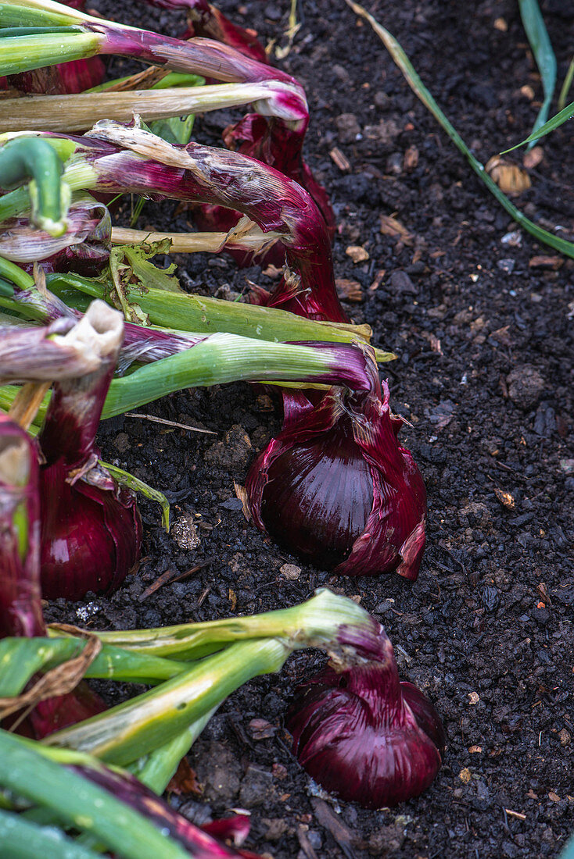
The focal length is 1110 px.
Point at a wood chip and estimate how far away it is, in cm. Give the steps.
Pixel: (172, 578)
Opposite edges: (138, 597), (210, 559)
Span in the image = sqrt((210 - 138)^2 + (597 - 559)^2) = 81 px
Actual span: about 3.8 cm
Depth = focal length * actual span / span in the image = 1110 * 3.8 / 81 = 52.1 cm
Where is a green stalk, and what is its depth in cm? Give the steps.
Pixel: (217, 312)
Opposite edges: (0, 272), (392, 354)
Span in the image = sqrt((392 - 0)^2 + (354 - 272)^2) = 400 px
Actual span: about 19.2 cm
Depth = focal length * actual span / span in the image = 1110 * 19.2 / 400 = 53.3 cm
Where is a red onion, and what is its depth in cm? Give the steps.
Pixel: (82, 484)
Opposite edges: (79, 598), (95, 301)
Span in the image = sqrt((95 - 79)^2 + (598 - 301)^2) = 297 px
Actual span: about 12.3 cm
Depth = focal length * actual span / span in the image = 1110 * 12.3 / 297 = 46.0 cm
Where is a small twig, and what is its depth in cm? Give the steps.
Pixel: (169, 422)
Opposite edges: (126, 412), (216, 434)
Span in the image = sqrt((216 - 126)^2 + (434 - 412)^2) = 93 px
Actual span: about 4.7 cm
Depth = focal length * actual span / span in the image = 1110 * 4.7 / 93 = 56.1 cm
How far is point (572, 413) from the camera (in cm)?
64.8
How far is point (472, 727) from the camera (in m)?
0.507
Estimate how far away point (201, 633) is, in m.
0.437
